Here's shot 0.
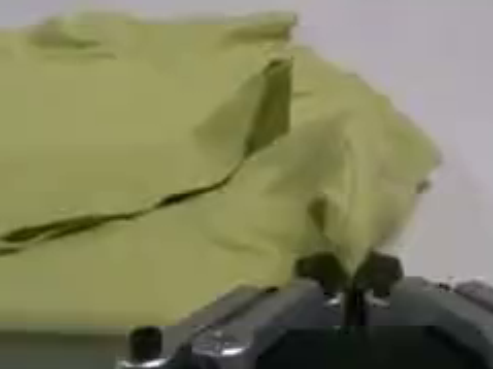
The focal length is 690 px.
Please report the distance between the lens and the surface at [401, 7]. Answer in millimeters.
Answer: 572 millimeters.
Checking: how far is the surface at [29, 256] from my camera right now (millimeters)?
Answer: 275 millimeters.
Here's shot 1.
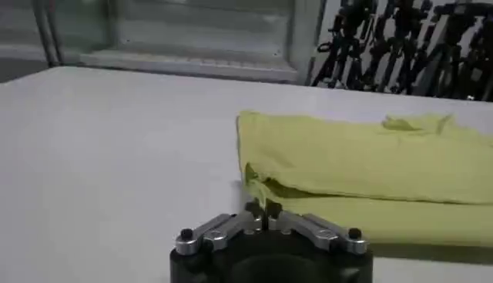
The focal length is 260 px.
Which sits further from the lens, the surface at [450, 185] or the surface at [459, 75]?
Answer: The surface at [459, 75].
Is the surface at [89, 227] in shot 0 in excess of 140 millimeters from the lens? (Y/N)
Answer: Y.
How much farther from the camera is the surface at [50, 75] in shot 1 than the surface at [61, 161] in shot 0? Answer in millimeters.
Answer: 200 millimeters.
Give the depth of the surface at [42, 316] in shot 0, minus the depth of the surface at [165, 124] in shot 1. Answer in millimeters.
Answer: -140 millimeters.
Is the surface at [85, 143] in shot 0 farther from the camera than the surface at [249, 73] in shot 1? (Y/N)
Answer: N.
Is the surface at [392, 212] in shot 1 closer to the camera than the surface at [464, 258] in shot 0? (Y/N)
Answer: Y.
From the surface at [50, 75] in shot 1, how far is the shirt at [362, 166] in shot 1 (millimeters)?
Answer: 633 millimeters.
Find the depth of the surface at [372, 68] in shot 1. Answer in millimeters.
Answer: 1236 millimeters.
